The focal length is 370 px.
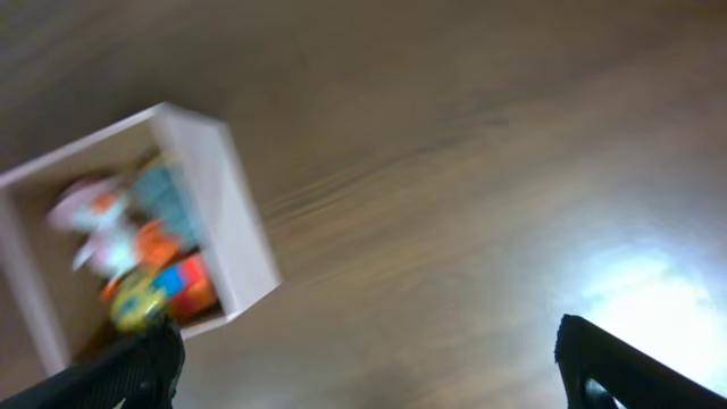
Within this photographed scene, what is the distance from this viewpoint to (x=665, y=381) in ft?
0.20

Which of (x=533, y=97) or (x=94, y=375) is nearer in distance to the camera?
(x=94, y=375)

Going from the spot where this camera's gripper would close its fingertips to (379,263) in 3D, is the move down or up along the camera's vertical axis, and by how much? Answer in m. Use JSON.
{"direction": "down", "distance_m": 0.027}

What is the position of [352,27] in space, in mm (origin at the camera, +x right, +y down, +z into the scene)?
(-8, -180, 376)

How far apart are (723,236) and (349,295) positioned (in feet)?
1.18

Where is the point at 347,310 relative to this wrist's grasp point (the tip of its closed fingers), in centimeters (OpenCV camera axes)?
(-1.4, 7.9, 29.5)

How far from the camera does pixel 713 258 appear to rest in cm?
34.2

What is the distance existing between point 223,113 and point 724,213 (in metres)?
0.50

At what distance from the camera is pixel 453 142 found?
0.37 meters

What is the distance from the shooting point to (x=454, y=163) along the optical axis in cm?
36.9

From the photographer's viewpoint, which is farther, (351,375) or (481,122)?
(351,375)

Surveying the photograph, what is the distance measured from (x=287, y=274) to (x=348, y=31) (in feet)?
0.86

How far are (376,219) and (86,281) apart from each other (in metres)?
0.31

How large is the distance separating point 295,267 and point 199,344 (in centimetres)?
14.6

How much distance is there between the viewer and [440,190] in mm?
372

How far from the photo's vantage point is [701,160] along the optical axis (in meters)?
0.34

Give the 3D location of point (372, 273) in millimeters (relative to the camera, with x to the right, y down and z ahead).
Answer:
(12, 73, 385)

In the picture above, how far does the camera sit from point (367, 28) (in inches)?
14.75

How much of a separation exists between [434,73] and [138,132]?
284 millimetres

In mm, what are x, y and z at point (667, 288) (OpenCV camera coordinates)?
(294, 81, 348)

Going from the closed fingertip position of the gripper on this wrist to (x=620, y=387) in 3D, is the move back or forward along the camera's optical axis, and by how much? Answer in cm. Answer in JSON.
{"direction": "back", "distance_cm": 2.5}

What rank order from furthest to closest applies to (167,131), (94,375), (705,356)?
(705,356)
(167,131)
(94,375)

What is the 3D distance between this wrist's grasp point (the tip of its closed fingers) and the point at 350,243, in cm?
29.2

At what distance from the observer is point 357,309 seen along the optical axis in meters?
0.39

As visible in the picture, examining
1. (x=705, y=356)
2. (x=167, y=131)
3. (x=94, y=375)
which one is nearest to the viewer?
(x=94, y=375)

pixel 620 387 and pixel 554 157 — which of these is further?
pixel 554 157

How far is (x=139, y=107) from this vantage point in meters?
0.41
